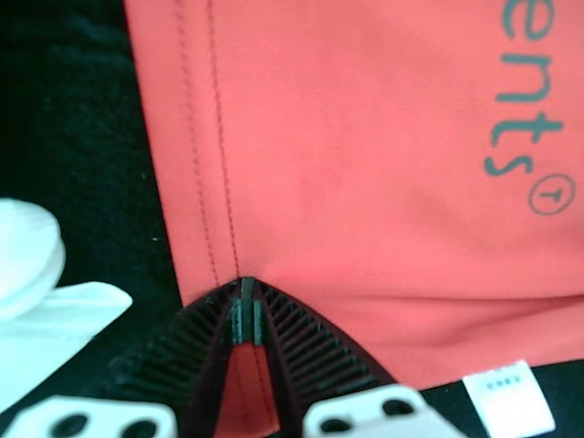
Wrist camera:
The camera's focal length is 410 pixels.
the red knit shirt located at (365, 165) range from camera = 12.7 centimeters
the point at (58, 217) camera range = 12.3 centimeters
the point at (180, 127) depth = 11.6 centimeters
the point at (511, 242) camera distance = 14.1 centimeters
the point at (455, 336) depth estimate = 15.0 centimeters
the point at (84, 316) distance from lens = 13.0 centimeters
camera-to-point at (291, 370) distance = 9.0 centimeters
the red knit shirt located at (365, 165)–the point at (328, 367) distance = 6.3 centimeters
